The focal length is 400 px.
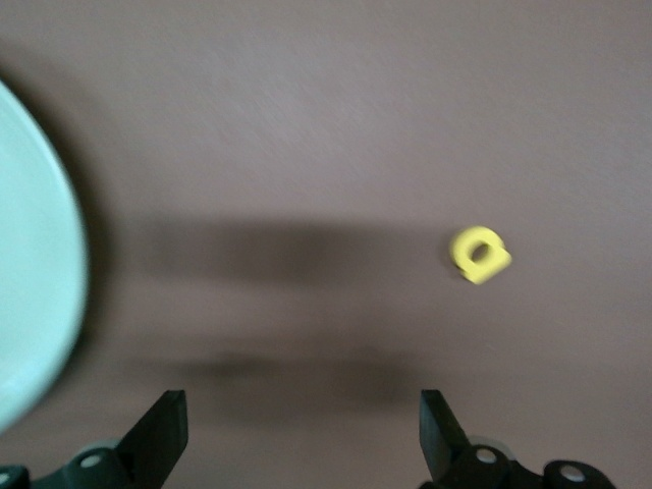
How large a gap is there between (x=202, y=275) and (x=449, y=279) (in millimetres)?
126

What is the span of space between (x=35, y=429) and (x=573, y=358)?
11.41 inches

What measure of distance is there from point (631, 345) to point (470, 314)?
0.098 m

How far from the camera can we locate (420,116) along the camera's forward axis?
19.0cm

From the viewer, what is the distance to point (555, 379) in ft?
0.724

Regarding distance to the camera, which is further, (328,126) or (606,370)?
(606,370)

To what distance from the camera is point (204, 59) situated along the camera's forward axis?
0.585 ft

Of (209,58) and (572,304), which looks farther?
(572,304)

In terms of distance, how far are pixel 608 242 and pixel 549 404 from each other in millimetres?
96

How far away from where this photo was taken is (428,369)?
0.213 metres

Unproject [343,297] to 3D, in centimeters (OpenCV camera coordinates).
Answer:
(0.7, 2.5, 20.3)

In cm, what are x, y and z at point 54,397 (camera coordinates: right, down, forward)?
(-14.0, 7.6, 19.9)

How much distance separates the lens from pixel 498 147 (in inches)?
7.70

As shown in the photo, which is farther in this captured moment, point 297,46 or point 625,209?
point 625,209

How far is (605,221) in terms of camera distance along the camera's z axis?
0.206 meters

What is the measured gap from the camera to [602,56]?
7.54 inches

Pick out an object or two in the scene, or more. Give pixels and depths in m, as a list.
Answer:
- green plate (32,305): 0.181 m

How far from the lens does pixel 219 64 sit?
179mm
